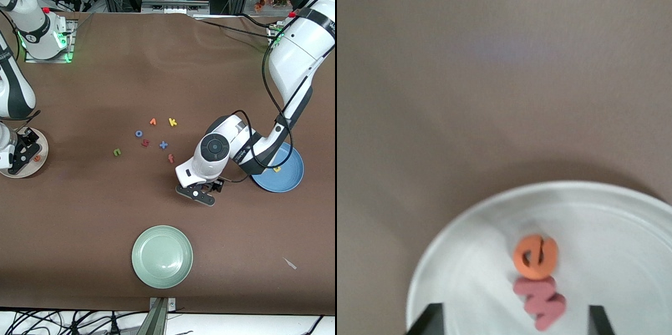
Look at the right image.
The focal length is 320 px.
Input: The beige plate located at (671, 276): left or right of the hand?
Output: right
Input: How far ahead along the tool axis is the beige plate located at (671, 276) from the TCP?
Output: 0.021 m
